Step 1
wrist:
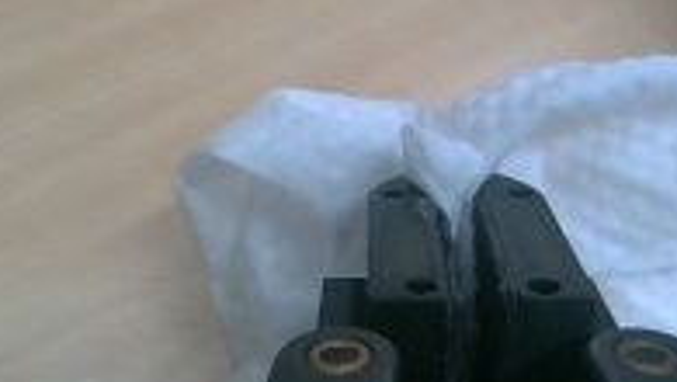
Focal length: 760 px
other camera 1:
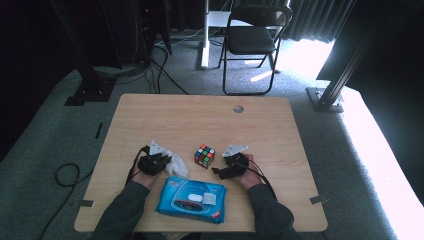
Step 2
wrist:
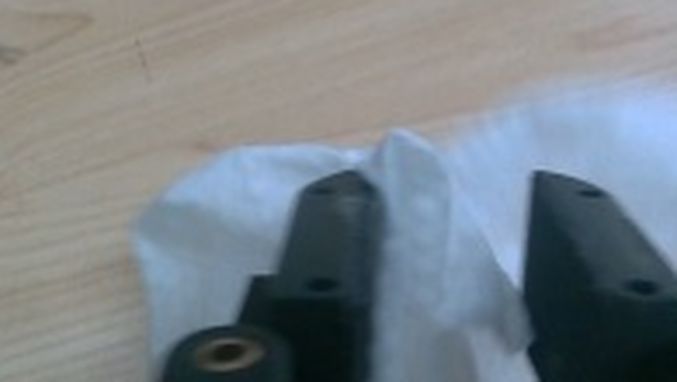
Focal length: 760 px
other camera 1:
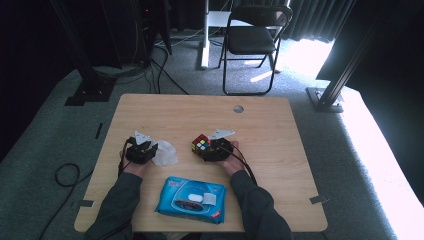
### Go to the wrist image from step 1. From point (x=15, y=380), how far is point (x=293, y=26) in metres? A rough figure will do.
It's about 0.09m.

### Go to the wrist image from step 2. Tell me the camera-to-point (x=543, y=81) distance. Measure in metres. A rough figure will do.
I'd estimate 0.17m.

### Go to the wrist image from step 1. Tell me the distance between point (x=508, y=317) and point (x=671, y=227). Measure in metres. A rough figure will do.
Roughly 0.05m in a straight line.

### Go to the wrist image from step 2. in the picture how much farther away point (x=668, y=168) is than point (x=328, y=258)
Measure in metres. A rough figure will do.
Point (x=668, y=168) is 0.07m farther back.

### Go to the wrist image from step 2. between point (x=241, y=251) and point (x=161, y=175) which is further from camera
Point (x=161, y=175) is more distant.

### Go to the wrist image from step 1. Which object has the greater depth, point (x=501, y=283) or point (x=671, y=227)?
Point (x=671, y=227) is the farther one.

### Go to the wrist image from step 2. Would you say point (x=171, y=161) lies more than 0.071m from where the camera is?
Yes

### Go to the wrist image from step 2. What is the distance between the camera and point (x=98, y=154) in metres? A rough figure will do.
Depth: 0.17m.

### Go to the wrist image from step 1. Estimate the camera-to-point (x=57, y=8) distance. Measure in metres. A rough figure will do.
The depth is 0.17m.

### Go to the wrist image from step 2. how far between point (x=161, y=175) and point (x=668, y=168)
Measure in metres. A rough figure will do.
approx 0.11m

